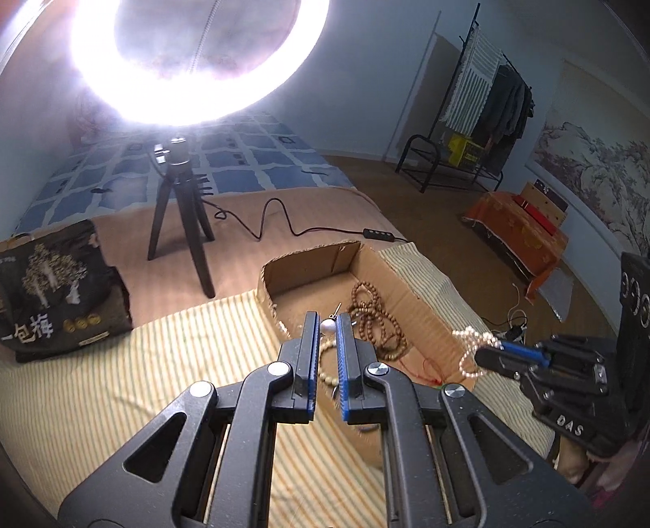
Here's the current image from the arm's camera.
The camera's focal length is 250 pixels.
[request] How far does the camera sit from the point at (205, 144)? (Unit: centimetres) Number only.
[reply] 70.5
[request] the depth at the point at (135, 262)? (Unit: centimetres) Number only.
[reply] 30.4
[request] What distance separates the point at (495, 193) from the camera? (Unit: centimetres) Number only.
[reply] 141.2
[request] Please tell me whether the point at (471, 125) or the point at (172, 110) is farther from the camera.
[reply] point at (471, 125)
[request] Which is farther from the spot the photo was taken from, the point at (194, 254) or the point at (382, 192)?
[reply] point at (382, 192)
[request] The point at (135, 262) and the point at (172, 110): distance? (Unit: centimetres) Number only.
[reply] 24.5
